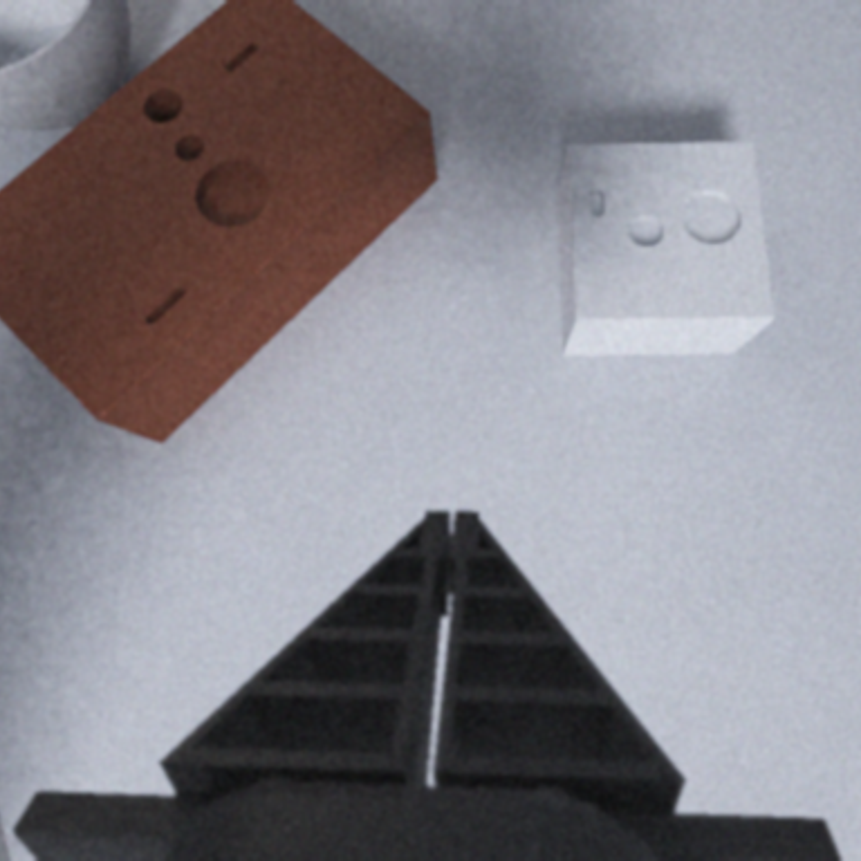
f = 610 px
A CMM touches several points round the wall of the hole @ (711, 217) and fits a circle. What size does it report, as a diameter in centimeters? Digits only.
3
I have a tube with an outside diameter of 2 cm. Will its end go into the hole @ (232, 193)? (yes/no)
yes
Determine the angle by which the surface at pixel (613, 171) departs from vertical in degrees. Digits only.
90
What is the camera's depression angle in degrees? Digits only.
77
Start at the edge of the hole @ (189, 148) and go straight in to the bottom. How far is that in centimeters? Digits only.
1
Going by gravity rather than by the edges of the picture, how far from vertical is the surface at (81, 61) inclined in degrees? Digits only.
8
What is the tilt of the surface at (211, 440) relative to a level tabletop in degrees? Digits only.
0
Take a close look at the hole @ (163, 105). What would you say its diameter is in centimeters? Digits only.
2
